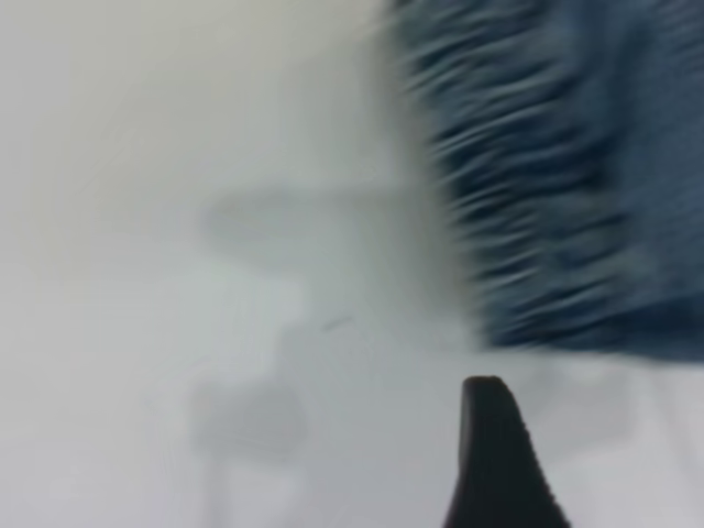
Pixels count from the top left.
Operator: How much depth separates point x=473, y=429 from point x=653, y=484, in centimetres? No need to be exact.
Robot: 12 cm
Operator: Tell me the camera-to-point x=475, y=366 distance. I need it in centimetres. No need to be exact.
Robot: 23 cm
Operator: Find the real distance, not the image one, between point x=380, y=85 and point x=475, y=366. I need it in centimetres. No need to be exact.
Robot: 11 cm
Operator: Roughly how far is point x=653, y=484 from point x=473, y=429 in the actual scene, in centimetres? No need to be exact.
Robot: 15 cm
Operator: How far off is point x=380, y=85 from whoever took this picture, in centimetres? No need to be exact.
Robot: 25 cm
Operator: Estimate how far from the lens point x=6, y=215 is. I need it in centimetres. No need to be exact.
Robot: 24 cm
